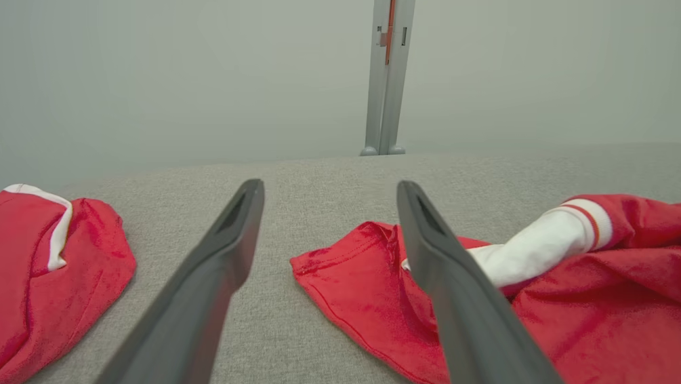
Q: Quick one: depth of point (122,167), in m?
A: 0.707 metres
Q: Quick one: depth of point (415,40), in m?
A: 0.668 metres
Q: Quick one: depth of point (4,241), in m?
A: 0.227 metres
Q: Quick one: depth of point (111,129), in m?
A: 0.660 metres
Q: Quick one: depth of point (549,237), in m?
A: 0.201 metres
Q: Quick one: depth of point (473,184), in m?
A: 0.390 metres
